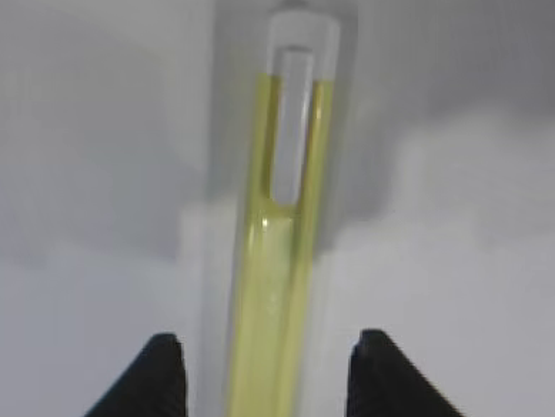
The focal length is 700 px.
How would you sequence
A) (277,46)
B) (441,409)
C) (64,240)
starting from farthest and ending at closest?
(64,240)
(277,46)
(441,409)

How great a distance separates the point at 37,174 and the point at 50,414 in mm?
60

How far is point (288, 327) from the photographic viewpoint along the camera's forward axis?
0.154m

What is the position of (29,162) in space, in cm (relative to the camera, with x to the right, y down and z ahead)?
(-5.3, -1.0, 14.8)

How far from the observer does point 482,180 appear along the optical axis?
15.0cm

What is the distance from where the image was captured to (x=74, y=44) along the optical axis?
0.461ft

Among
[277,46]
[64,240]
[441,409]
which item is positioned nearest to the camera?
[441,409]

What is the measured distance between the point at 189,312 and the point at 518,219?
0.076 m

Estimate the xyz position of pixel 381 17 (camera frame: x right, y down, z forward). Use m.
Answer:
(0.021, -0.038, 0.139)

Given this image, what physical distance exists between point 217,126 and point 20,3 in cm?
4.5

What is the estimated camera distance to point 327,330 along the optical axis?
16.2 cm

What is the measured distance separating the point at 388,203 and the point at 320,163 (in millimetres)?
20

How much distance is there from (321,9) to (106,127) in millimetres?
50

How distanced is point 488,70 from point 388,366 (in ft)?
0.231

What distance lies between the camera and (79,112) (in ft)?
0.475

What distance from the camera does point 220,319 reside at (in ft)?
0.527

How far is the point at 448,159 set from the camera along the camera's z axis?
14.9 centimetres

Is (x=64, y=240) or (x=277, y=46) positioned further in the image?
(x=64, y=240)

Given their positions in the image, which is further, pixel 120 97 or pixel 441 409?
pixel 120 97

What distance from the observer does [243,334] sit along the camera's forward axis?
15.5cm

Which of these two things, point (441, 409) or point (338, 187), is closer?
point (441, 409)

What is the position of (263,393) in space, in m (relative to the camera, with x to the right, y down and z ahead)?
(-0.003, 0.042, 0.159)

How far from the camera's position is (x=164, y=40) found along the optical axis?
141 millimetres
